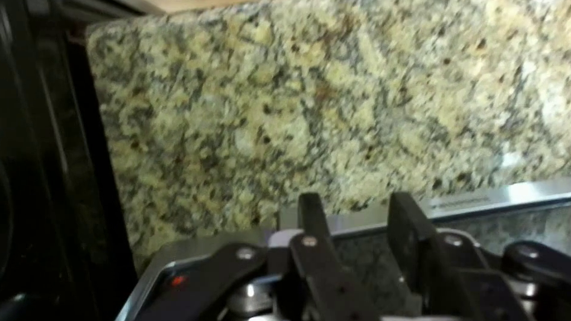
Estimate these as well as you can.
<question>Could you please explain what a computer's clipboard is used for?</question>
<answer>A clipboard temporarily holds copied or cut data so that it can be pasted elsewhere.</answer>
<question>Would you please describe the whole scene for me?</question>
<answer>A speckled stone surface in yellow, grey and brown tones fills much of the view, with a glossy black surface along the left side. Below it is a metal-edged object with a dark panel, and the black parts of a gripper reach in from the bottom.</answer>
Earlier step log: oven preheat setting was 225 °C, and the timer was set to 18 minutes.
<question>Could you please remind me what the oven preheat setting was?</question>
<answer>The oven preheat setting was 225 °C.</answer>
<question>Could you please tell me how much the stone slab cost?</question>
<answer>I'm sorry, but the photo can't tell me what the stone slab cost.</answer>
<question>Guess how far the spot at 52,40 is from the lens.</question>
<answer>33.9 cm</answer>
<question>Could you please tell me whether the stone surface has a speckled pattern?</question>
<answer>Yes, it does.</answer>
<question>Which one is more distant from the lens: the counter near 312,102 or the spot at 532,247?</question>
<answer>the counter near 312,102</answer>
